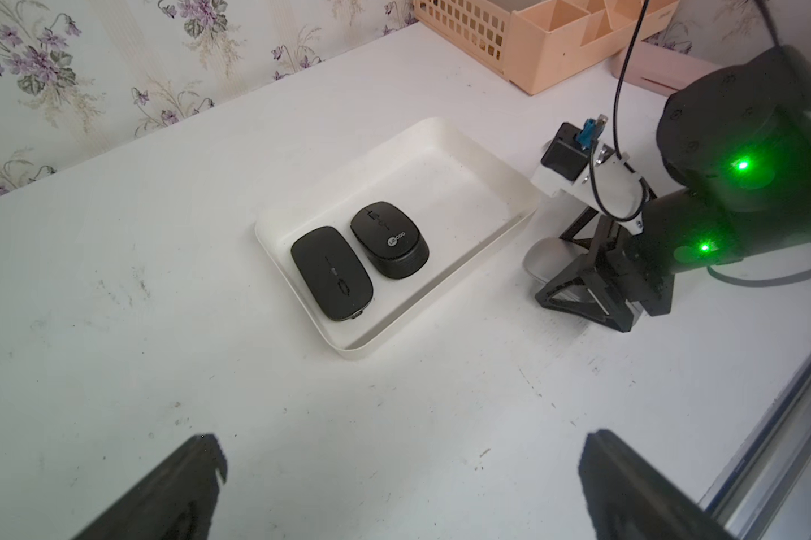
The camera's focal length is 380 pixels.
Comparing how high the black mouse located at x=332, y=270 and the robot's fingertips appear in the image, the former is higher.
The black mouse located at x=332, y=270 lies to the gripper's left.
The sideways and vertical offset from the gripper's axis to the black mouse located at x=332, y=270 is 0.072 m to the left and 0.116 m down.
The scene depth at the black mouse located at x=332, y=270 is 0.383 m.
